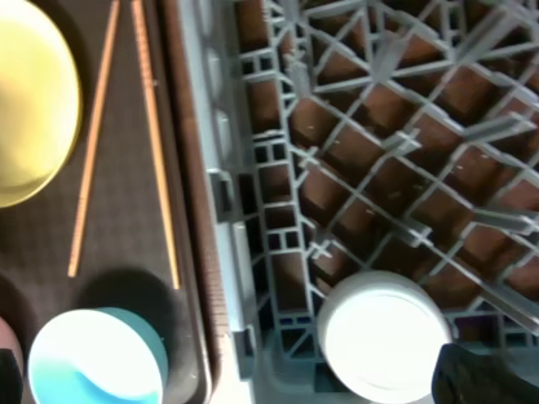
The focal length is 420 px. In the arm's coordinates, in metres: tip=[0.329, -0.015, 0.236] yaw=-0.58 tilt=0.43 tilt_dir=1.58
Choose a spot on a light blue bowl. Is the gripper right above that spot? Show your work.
Light blue bowl: at (97, 363)
Going straight down, the gripper lands at: (295, 253)
Offset right in the picture ≈ -0.175 m
Offset up in the picture ≈ -0.109 m
Picture right, in the arm's axes = (cos(yaw), sin(yaw)) = (cos(-0.58), sin(-0.58)) = (0.836, -0.548)
Picture up, in the arm's axes = (-sin(yaw), cos(yaw)) = (0.548, 0.836)
Move = offset right × picture right + offset up × picture up = -0.175 × (0.836, -0.548) + (-0.109) × (0.548, 0.836) = (-0.206, 0.005) m
Goal = tip + move = (0.329, -0.015) + (-0.206, 0.005) = (0.123, -0.010) m
Length of the move = √((-0.206)² + 0.005²) = 0.206 m
Lined up (within 0.02 m)? 0.206 ≥ 0.02, so no
